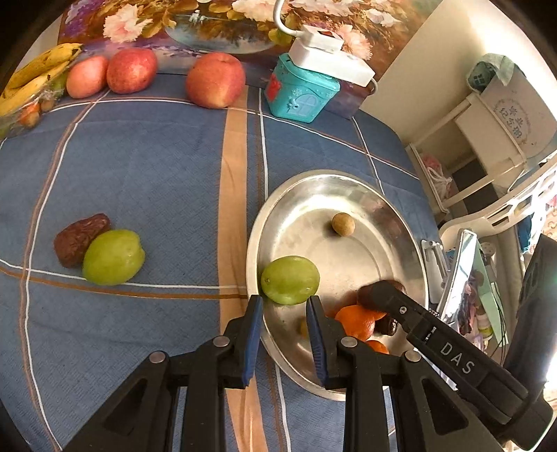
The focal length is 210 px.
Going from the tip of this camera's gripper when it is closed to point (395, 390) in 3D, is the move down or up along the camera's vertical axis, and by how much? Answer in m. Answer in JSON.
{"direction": "down", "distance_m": 0.021}

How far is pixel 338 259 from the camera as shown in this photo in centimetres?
21.7

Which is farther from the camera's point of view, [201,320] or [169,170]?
[169,170]

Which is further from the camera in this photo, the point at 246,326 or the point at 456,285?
the point at 456,285

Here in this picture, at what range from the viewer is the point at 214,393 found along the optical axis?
0.163 feet

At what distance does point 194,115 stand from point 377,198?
0.238m

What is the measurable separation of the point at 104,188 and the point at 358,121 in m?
0.431

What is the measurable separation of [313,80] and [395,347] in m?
0.325

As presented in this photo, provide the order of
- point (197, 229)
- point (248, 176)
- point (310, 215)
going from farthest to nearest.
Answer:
point (310, 215)
point (248, 176)
point (197, 229)

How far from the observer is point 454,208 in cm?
41.5

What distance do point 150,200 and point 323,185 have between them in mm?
165

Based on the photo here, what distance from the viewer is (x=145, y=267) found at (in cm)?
13.6

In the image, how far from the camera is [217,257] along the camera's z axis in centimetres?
16.4

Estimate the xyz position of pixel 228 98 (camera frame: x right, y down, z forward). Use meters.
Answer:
(-0.062, -0.170, 0.201)

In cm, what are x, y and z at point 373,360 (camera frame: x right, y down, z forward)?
(3.3, 4.2, 6.4)

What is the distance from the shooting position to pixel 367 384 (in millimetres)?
53

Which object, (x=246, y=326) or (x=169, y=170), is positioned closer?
(x=246, y=326)

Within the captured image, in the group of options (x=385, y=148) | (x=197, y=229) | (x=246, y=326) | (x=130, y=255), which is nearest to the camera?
(x=246, y=326)

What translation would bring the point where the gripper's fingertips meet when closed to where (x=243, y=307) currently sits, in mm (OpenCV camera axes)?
(-30, 14, 29)

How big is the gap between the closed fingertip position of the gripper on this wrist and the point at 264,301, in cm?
2.6

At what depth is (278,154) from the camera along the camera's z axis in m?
0.220

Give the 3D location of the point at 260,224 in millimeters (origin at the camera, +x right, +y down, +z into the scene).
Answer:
(-16, -14, 155)

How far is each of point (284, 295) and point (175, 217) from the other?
0.346ft

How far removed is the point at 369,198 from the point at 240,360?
8.98 inches

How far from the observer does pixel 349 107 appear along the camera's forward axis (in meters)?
0.320

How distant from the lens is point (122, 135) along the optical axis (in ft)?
0.500

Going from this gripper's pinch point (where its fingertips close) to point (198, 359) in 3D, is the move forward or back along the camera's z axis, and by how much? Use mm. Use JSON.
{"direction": "back", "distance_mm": 67}
